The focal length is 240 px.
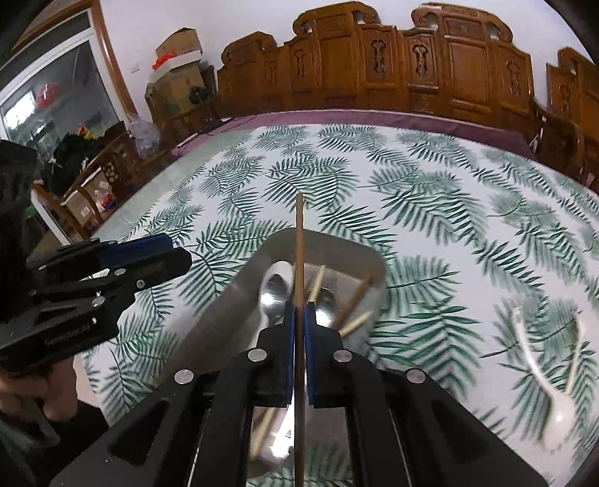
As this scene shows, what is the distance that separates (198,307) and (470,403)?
1.003ft

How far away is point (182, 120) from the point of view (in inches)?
57.99

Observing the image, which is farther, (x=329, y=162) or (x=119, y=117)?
(x=119, y=117)

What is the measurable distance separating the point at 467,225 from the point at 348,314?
203 millimetres

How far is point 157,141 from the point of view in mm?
1468

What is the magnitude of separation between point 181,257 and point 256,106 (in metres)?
1.68

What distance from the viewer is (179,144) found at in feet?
4.52

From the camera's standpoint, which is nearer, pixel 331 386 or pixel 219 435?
pixel 219 435

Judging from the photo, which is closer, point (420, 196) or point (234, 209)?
point (420, 196)

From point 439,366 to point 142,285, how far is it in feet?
0.75

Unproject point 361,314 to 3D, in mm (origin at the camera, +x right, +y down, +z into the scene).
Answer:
(59, 68, 211)

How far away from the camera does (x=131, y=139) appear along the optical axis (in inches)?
53.33

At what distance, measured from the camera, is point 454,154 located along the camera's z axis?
1.262 feet

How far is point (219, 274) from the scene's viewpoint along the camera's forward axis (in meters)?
0.29

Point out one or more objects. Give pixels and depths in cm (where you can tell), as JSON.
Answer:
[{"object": "pale chopstick", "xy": [575, 357]}, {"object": "steel tray", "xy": [232, 296], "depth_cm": 20.9}, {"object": "white plastic spoon", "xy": [540, 380]}, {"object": "brown chopstick", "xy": [299, 254]}]

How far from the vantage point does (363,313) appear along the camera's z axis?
0.21m

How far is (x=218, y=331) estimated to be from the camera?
0.656 ft

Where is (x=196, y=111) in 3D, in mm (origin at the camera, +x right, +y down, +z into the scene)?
(-808, -1047, 1516)
